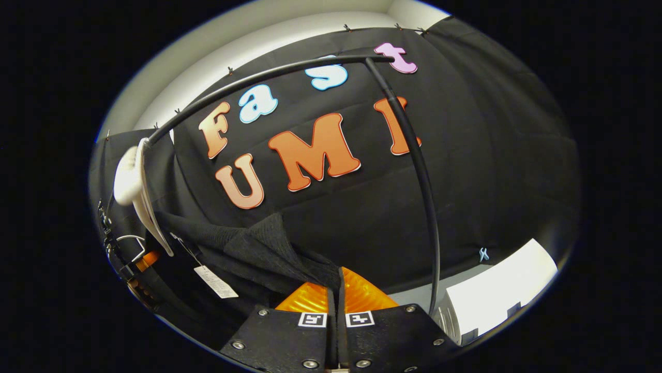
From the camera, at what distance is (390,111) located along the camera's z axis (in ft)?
2.175

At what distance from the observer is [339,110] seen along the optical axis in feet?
2.229

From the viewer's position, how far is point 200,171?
81.2 centimetres

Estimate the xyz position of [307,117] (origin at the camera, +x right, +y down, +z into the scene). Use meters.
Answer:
(-0.117, -0.384, 0.693)

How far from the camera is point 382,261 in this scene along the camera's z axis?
2.930 feet

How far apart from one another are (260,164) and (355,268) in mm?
887

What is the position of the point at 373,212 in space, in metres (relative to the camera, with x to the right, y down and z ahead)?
(0.202, 0.122, 0.793)

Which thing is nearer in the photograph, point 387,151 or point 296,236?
point 387,151

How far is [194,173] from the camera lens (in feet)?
2.603

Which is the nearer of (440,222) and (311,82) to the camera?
(311,82)

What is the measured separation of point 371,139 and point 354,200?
33.6 cm

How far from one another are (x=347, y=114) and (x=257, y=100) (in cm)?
49.8

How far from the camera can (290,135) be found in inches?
28.13

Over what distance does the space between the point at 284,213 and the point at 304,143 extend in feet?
1.378

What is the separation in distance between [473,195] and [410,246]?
21.27 inches

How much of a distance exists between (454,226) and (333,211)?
769 mm

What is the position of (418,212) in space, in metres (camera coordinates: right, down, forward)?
(0.452, 0.132, 0.777)

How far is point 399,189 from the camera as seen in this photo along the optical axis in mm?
752

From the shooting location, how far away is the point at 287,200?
2.653 feet

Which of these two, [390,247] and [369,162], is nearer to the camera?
[369,162]

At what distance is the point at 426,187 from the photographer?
248 millimetres
